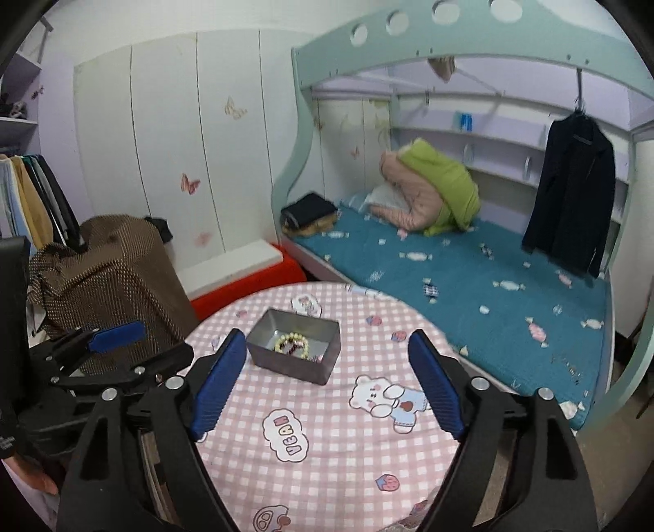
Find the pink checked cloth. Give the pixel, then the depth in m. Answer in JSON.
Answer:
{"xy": [327, 458], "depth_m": 0.276}

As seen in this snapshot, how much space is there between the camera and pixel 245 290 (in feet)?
4.355

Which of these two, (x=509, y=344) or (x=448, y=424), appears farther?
(x=509, y=344)

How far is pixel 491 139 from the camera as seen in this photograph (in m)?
1.257

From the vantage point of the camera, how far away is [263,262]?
139.5 centimetres

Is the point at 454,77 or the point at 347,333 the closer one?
the point at 347,333

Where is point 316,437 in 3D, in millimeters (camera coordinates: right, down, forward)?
(-15, 250, 307)

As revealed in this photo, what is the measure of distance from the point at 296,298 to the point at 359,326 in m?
0.173

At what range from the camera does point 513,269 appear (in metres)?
1.039

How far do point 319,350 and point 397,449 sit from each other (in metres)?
0.232

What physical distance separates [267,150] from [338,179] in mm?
608

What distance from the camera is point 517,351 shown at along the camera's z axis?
2.110 ft

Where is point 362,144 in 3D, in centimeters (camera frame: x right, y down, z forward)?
(28.2, -95.4, 180.7)

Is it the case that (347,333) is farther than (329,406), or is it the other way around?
(347,333)

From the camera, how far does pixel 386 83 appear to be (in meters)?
1.613

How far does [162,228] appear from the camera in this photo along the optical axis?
110.9 centimetres

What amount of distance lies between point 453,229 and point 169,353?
1.645 m

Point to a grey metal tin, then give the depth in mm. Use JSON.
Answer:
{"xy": [286, 366], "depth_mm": 390}

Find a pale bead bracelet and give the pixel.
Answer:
(291,345)

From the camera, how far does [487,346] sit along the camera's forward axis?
0.702 metres
